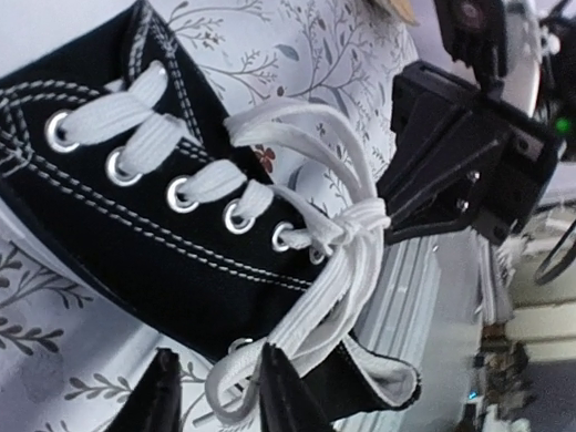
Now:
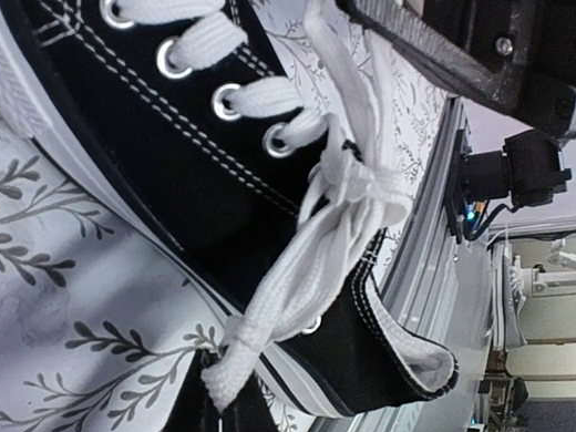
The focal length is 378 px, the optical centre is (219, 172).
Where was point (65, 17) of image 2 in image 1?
[18, 150]
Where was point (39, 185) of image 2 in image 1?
[22, 272]
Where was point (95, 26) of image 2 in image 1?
[45, 154]
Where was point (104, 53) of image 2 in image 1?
[58, 177]
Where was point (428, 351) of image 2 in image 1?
[391, 367]
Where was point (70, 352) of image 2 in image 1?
[69, 403]
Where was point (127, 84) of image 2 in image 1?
[84, 201]
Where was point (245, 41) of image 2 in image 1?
[184, 134]
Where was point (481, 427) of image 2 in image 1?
[480, 399]
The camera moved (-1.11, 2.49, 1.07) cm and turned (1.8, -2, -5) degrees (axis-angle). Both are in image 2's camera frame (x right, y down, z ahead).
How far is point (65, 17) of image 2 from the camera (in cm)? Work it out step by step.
Match in image 1: (18, 150)
Lens distortion: too large to triangulate
Depth by eye ≈ 6.7 cm
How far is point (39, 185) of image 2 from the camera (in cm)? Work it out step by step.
Match in image 1: (22, 272)
Lens distortion: too large to triangulate
Depth by eye ≈ 9.2 cm
